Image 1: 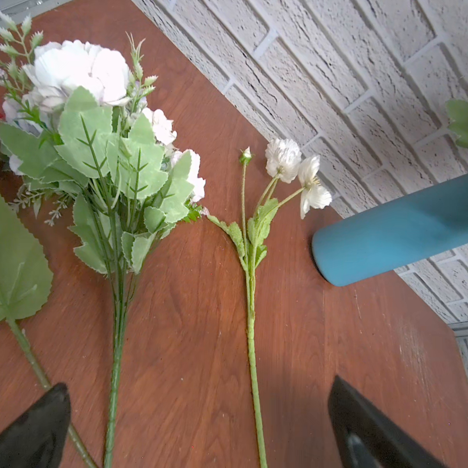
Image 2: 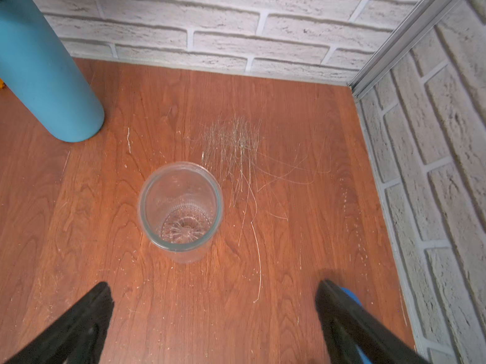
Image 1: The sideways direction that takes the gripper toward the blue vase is right.
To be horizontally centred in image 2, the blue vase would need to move right.
